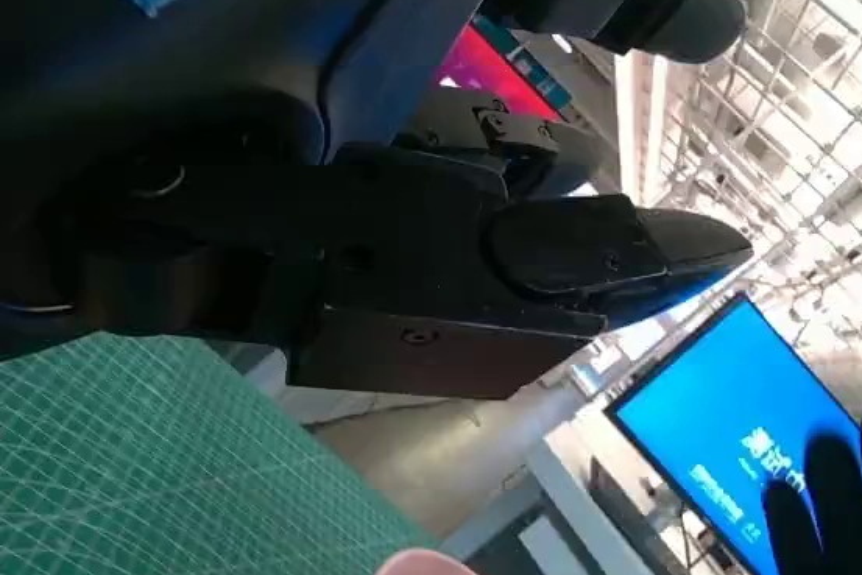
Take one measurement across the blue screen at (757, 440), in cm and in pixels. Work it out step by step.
Real span ~ 31.7 cm
Edges: (690, 501), (820, 383)
Span in the image = sqrt((820 - 690)**2 + (501 - 383)**2) = 176 px
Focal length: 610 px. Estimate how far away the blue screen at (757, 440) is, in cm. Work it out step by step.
Depth = focal length * real span / span in the image = 610 * 31.7 / 176 = 109.9 cm
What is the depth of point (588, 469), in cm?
116.8
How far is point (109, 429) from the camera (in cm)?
30.1
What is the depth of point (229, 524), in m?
0.334
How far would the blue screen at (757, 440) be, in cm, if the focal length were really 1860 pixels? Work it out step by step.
Depth = focal length * real span / span in the image = 1860 * 31.7 / 176 = 335.0 cm
